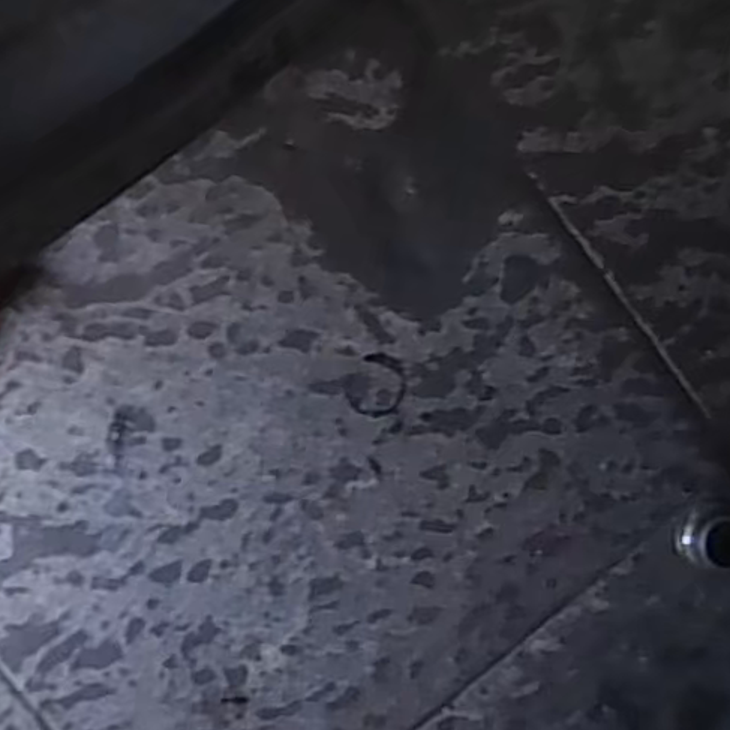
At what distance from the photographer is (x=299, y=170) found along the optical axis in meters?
0.422

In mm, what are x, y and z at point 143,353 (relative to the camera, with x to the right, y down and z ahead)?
(-91, -5, 415)

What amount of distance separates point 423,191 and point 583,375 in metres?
0.107

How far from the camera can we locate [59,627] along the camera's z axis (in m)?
0.415

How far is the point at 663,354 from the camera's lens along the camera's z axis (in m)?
0.430

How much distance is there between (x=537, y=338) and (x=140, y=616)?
204 mm

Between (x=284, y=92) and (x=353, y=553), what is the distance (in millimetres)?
198

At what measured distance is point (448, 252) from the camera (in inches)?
16.66

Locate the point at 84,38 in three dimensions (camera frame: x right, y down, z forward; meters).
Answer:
(-0.080, -0.094, 0.288)

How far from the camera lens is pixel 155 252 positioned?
0.415 m

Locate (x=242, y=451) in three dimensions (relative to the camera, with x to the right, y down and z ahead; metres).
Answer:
(-0.051, 0.036, 0.418)

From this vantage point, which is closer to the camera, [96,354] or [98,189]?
[98,189]

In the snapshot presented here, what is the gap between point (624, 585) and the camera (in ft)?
1.408

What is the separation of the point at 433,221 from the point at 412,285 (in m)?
0.030

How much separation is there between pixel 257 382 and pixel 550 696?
0.188 meters

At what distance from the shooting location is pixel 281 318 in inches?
16.47

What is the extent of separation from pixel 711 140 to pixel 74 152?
0.279m

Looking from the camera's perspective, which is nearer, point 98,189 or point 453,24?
point 98,189

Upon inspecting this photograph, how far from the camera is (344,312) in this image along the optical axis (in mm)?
420

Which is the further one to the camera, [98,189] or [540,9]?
[540,9]

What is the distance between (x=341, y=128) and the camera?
0.421 metres
